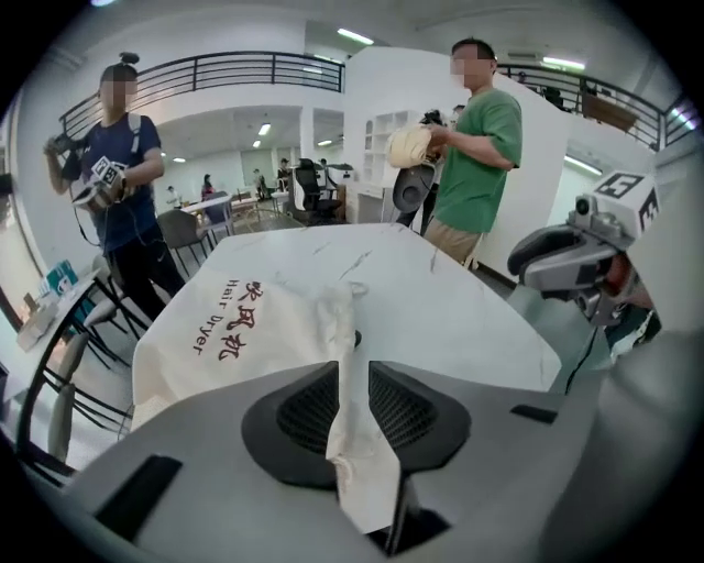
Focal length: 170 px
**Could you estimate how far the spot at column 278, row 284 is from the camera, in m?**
0.324 meters

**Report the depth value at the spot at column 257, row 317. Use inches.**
6.9 inches

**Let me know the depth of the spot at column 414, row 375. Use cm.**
7.5 centimeters

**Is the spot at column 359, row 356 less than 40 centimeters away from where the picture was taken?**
yes

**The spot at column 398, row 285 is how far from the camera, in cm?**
34.3 centimeters

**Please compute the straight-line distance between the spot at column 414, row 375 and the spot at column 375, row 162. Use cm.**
322.2 centimeters

